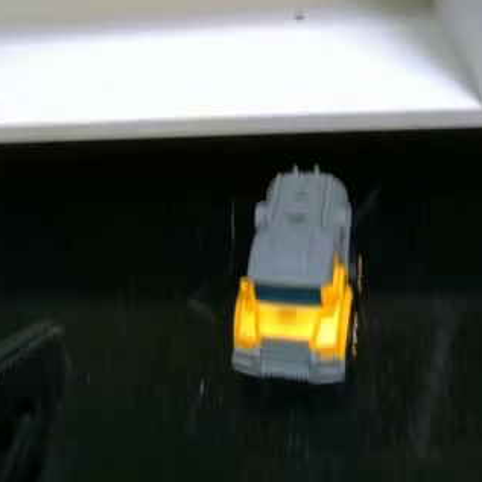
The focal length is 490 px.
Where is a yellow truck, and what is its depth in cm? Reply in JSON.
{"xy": [295, 313], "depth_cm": 23.8}
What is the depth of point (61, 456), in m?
0.241
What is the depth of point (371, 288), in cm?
31.3
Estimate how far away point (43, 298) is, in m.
0.326
